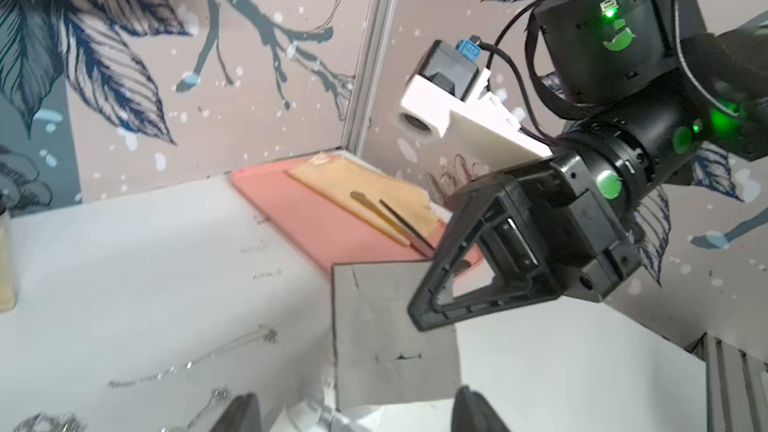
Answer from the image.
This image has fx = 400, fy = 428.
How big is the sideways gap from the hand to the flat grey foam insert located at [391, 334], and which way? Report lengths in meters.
0.020 m to the right

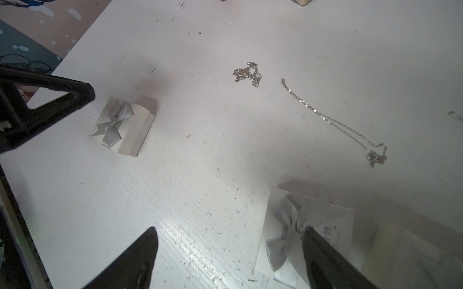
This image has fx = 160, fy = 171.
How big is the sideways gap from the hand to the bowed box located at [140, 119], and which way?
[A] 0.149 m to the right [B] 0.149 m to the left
[B]

